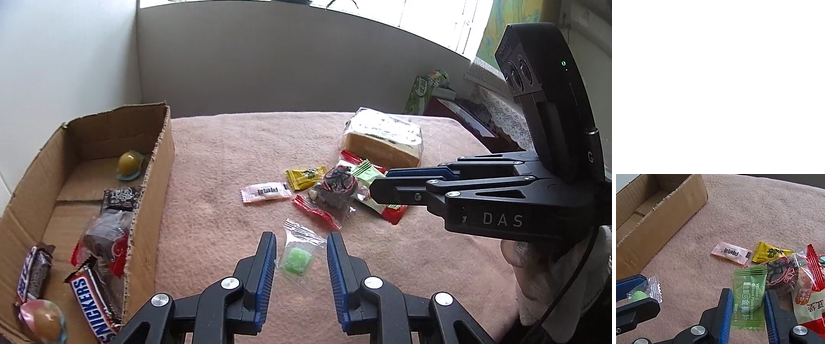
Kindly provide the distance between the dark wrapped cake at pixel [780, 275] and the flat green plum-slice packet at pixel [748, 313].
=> About 6.0 centimeters
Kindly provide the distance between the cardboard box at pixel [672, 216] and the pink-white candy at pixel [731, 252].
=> About 10.5 centimeters
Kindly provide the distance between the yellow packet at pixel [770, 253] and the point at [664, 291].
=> About 13.7 centimeters
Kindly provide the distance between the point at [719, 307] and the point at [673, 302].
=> About 12.7 centimeters
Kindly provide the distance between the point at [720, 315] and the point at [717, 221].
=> About 20.3 centimeters
